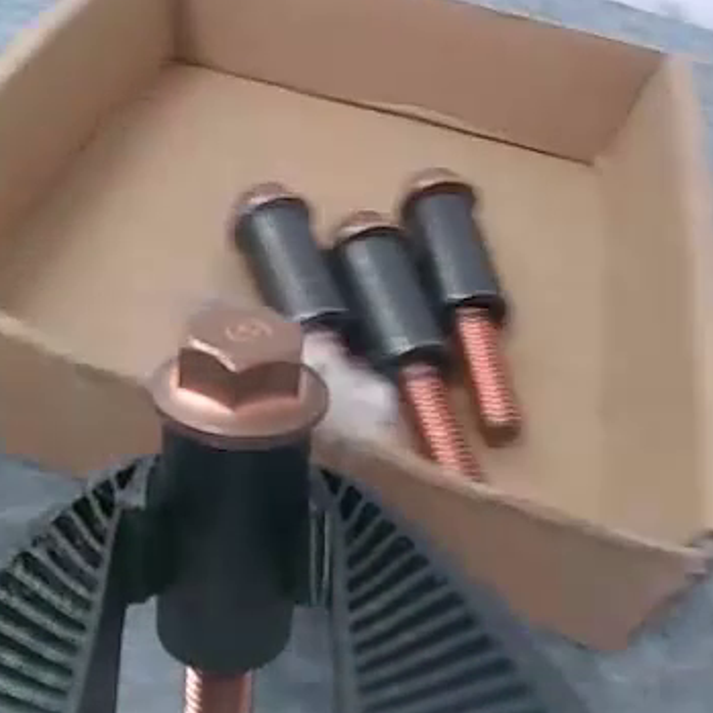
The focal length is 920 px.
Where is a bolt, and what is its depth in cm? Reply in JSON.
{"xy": [438, 209], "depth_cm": 21.9}
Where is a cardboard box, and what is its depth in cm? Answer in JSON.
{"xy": [15, 270], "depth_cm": 21.2}
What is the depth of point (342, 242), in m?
0.21
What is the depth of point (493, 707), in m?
0.08
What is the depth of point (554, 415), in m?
0.20
